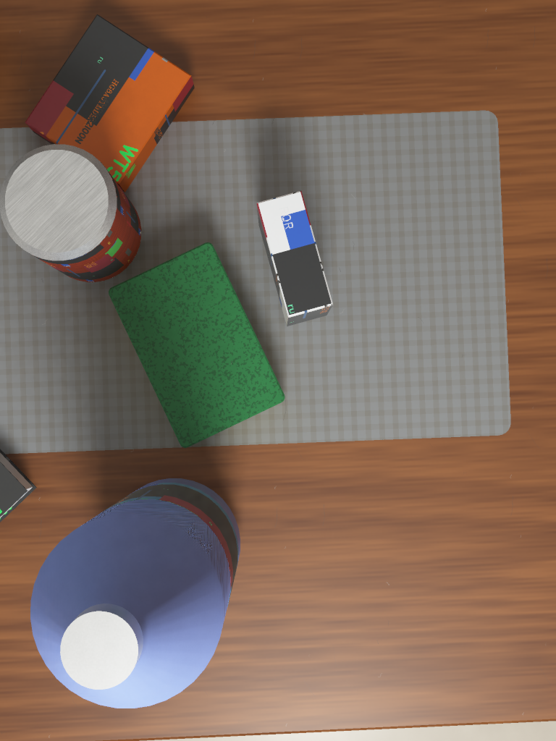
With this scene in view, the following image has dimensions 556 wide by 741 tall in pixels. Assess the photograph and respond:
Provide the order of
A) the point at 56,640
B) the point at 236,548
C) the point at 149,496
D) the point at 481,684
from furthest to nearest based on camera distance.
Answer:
the point at 481,684 > the point at 236,548 > the point at 149,496 > the point at 56,640

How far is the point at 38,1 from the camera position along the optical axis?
2.448 feet

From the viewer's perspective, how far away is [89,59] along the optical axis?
71.5 cm

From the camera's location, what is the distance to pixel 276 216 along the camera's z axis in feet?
2.15

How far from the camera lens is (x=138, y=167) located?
0.73 m

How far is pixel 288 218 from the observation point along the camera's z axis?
65.5 cm

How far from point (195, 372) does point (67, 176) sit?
0.15 metres

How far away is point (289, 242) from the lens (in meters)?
0.65

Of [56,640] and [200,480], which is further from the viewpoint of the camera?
[200,480]

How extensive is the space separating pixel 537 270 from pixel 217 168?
0.737ft

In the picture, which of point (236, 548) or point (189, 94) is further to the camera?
point (189, 94)

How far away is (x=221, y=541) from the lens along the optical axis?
1.938 feet

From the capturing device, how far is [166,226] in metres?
0.74

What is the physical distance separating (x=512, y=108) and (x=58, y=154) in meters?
0.31

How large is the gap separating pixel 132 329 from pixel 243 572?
178 mm

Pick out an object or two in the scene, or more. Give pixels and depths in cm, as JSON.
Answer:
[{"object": "bottle", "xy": [138, 595], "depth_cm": 45.8}, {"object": "can", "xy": [70, 213], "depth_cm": 61.9}]

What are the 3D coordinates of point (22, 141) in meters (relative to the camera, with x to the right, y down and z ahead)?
(-0.171, -0.154, 0.743)

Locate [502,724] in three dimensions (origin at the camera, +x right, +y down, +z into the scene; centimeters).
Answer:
(28.4, 44.9, 140.6)
